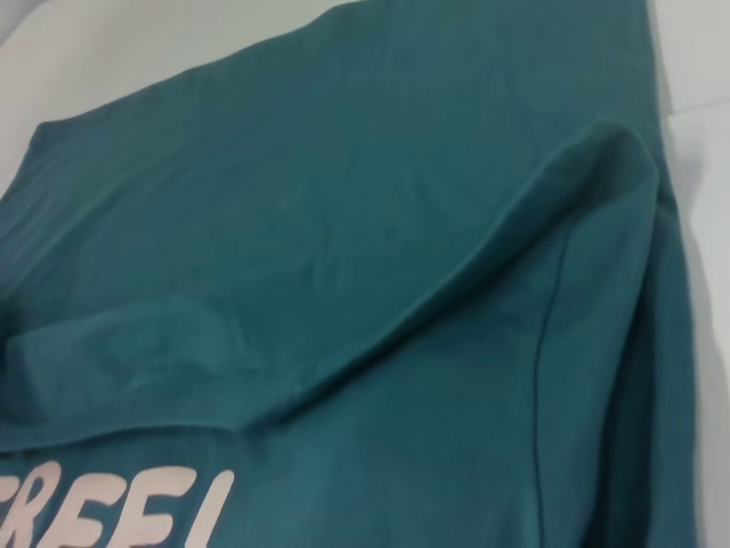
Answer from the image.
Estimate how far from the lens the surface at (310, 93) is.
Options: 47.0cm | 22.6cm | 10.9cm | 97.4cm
47.0cm
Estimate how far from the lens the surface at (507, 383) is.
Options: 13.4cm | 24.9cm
24.9cm
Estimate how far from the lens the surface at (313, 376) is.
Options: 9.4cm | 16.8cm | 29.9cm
29.9cm
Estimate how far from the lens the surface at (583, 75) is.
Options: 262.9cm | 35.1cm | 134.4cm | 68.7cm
35.1cm
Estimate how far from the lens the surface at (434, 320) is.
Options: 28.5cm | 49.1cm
28.5cm
